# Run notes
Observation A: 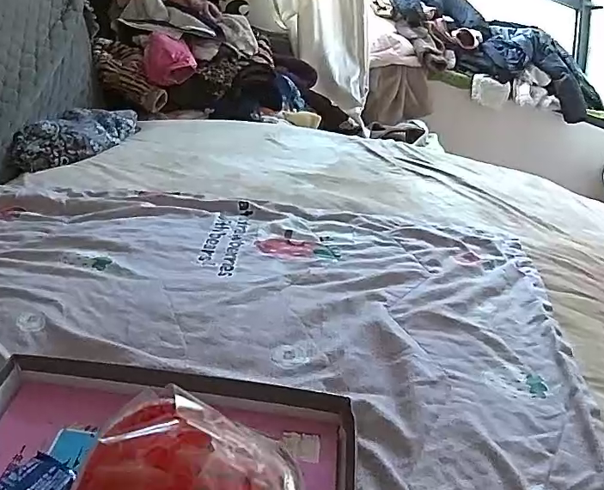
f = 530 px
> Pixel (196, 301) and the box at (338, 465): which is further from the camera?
Pixel (196, 301).
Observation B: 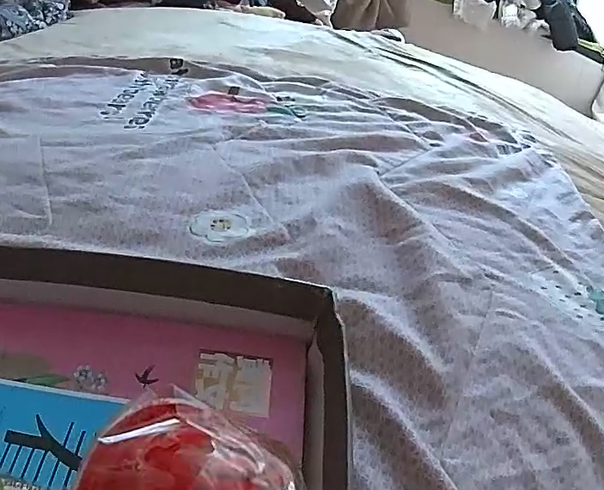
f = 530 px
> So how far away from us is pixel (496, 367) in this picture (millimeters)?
Roughly 246 mm.
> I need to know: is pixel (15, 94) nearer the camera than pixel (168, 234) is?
No.
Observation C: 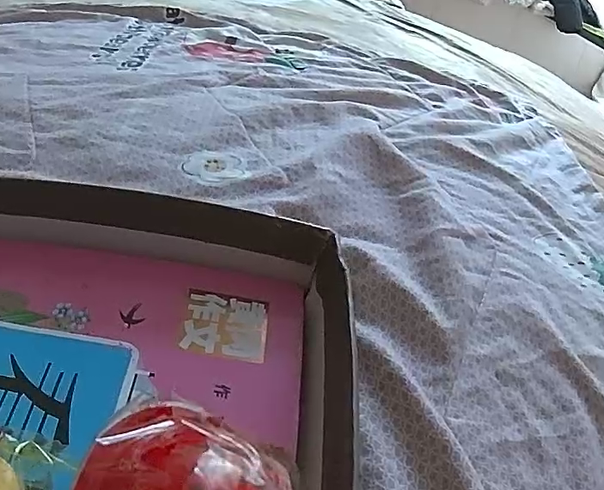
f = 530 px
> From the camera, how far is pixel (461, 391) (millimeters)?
Roughly 199 mm.
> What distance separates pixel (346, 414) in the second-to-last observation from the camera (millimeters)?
Roughly 167 mm.
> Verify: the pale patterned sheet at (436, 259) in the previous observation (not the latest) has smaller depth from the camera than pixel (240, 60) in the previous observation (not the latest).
Yes.
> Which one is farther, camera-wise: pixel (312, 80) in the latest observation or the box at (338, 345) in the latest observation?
Pixel (312, 80) in the latest observation.
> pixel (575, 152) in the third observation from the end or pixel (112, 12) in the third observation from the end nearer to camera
Pixel (112, 12) in the third observation from the end.
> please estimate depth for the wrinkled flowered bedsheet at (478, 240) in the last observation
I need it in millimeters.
Roughly 291 mm.
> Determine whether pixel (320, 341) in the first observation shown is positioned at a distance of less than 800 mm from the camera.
Yes.
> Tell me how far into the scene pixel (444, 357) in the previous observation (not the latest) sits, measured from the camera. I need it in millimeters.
Roughly 241 mm.
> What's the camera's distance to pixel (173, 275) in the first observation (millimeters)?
Roughly 611 mm.
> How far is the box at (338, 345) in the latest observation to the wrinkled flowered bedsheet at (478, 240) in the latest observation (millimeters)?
Roughly 156 mm.
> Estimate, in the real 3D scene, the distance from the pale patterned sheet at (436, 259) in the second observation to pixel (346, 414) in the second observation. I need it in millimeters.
Roughly 153 mm.
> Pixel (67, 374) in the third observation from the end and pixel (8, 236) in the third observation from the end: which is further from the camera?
Pixel (8, 236) in the third observation from the end.
